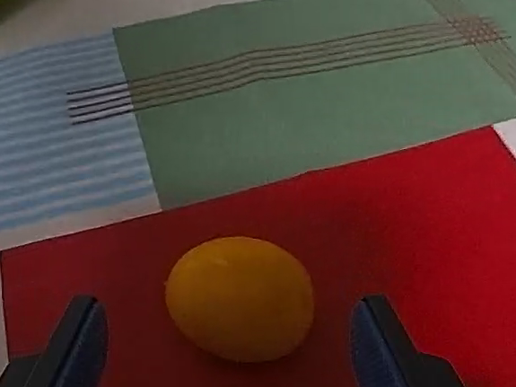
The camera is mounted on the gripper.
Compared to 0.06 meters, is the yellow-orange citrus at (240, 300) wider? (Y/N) N
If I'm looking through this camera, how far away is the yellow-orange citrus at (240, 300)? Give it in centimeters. about 12.9 centimeters
